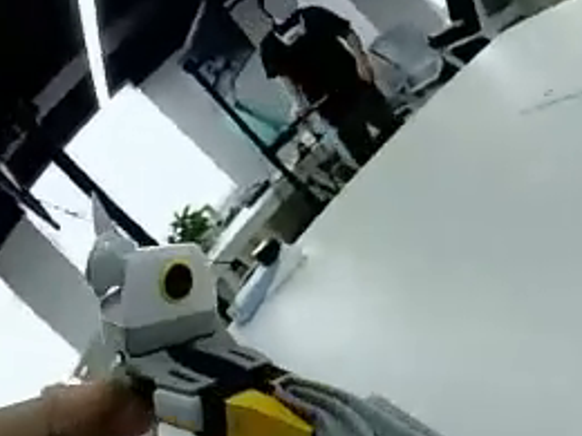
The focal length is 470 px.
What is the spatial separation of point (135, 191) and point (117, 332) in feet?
14.94

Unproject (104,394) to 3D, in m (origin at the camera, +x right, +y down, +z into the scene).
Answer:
(-0.154, 0.122, 0.332)

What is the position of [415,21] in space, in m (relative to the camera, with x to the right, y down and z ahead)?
(1.051, -1.971, 4.279)

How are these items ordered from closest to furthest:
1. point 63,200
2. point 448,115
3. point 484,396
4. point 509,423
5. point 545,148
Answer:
point 509,423
point 484,396
point 545,148
point 448,115
point 63,200

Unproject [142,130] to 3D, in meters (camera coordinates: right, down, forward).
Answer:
(-1.572, -0.932, 4.686)

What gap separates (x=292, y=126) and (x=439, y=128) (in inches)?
55.59

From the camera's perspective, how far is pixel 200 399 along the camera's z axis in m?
0.24

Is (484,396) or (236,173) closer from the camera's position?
(484,396)

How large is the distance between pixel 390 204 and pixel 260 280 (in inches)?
10.06

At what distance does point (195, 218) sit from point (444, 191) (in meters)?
2.97

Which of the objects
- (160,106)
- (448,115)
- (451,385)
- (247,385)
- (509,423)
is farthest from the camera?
(160,106)

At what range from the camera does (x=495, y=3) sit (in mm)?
2308

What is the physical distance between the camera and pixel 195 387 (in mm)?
243

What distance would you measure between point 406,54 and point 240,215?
158.4 centimetres

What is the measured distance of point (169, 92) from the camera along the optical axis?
4.84 metres

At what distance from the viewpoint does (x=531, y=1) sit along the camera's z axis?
2.44 meters

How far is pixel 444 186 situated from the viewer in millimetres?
477

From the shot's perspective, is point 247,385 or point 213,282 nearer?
point 247,385

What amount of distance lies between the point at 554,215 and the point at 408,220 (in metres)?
0.22

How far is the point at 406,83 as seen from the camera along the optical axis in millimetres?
3358

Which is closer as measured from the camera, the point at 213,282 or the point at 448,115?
the point at 213,282

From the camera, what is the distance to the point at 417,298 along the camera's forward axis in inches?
13.01

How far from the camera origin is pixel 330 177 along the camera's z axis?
248.3 cm
